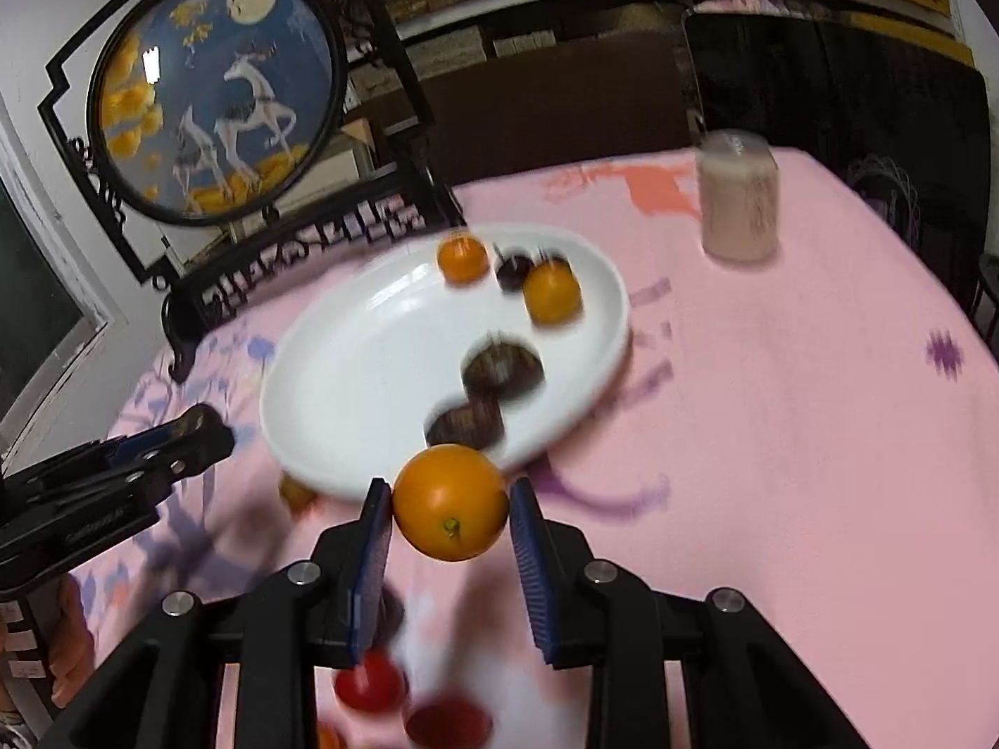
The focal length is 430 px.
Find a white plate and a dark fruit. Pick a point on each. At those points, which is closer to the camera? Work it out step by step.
White plate: at (372, 358), depth ≈ 32.0 cm
Dark fruit: at (473, 425), depth ≈ 21.2 cm
Depths: 21.2 < 32.0
Closer: dark fruit
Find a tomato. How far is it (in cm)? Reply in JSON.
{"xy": [372, 685], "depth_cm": 13.6}
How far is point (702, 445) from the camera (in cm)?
18.4
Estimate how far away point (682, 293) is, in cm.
26.2
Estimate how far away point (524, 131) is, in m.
0.94
